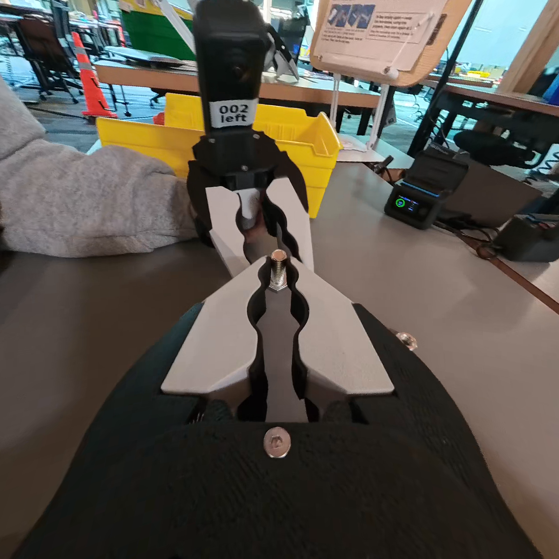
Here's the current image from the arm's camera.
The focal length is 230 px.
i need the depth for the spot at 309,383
approx. 7.1 cm
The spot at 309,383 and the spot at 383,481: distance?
approx. 2.9 cm
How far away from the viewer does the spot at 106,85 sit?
approx. 345.5 cm
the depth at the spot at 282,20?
approx. 192.8 cm
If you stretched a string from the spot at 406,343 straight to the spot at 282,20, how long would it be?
approx. 278.3 cm
